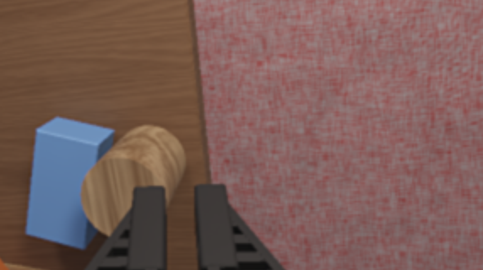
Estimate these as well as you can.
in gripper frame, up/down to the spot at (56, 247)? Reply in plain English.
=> Go 16.8 cm down.
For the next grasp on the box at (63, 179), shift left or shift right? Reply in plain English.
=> My answer: left.
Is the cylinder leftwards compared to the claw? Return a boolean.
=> True
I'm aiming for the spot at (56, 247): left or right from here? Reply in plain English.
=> Hmm, left.
